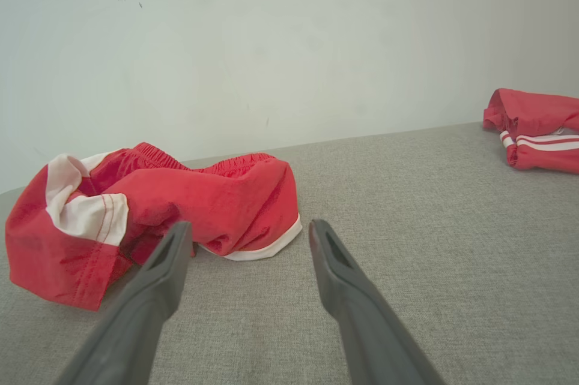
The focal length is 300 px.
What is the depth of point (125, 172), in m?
0.287
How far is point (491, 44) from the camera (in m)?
0.479
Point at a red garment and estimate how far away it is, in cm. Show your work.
Location: (101, 204)
Endpoints: (5, 242), (296, 201)
Span in the image = sqrt((296 - 5)^2 + (242 - 201)^2) = 294 px
True span ≈ 21.3 cm
Distance = focal length * true span / span in the image = 300 * 21.3 / 294 = 21.7 cm
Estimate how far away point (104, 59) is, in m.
0.582
